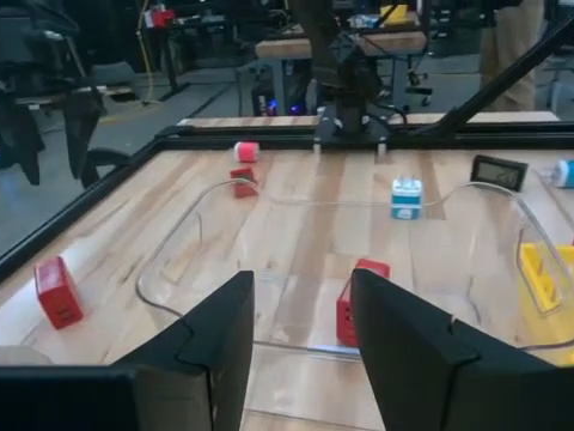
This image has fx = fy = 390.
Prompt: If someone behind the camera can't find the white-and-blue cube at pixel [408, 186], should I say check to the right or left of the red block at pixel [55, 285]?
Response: right

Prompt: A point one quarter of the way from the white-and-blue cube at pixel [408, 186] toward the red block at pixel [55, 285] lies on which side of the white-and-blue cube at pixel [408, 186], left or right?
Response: left

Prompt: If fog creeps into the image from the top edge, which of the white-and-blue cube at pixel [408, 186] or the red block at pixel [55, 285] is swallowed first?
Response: the white-and-blue cube

